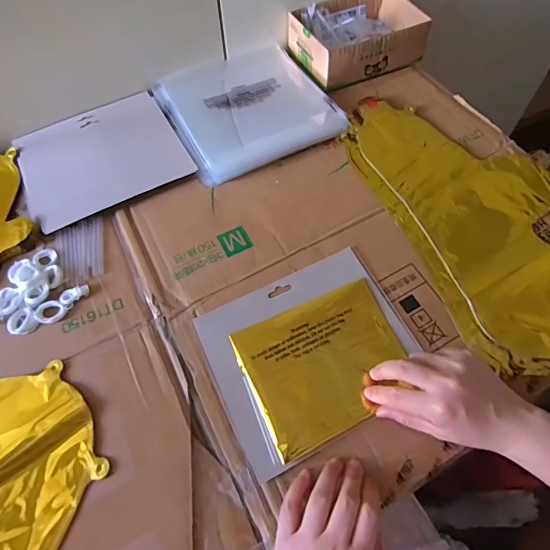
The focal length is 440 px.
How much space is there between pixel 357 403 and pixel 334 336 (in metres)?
0.066

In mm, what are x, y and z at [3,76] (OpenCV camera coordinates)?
(-363, -267, 552)

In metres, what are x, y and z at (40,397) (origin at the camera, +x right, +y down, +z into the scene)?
(-0.220, 0.110, 0.435)

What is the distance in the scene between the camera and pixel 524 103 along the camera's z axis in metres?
1.339

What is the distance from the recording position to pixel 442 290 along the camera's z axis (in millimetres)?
489

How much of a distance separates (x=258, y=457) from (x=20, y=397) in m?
0.230

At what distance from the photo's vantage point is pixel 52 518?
39.7 cm

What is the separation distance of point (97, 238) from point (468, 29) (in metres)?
1.269

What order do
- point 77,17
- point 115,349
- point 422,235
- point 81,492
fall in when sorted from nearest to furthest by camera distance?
point 81,492
point 115,349
point 422,235
point 77,17

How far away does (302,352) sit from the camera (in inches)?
17.72

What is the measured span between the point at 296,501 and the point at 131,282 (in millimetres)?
274

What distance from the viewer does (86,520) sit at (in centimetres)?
39.9

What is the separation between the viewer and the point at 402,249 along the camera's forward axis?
1.676 ft

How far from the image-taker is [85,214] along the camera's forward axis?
534 mm

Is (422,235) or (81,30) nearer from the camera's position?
(422,235)

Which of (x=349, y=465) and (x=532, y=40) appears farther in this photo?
(x=532, y=40)

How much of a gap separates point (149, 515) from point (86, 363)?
15.0 centimetres

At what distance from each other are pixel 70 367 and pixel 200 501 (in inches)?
7.01

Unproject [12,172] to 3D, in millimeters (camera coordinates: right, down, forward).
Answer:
(-347, -139, 566)

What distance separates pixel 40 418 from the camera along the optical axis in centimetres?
42.7

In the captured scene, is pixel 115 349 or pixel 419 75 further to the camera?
pixel 419 75

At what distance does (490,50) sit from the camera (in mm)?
1248

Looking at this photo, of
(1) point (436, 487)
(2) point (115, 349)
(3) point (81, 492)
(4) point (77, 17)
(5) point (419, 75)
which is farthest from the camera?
(1) point (436, 487)
